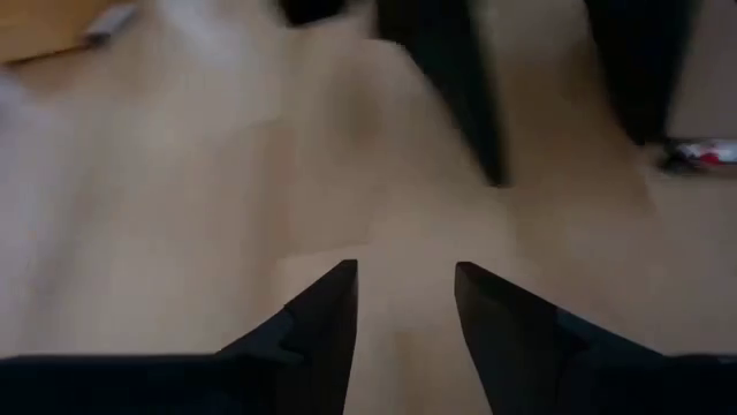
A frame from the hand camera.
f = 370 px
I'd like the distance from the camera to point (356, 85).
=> 18.5 cm
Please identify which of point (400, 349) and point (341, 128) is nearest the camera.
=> point (400, 349)
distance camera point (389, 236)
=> 14.5 cm
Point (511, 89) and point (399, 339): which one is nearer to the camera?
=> point (399, 339)
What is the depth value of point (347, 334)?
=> 8.5 cm
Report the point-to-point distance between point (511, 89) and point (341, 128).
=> 7.7 cm
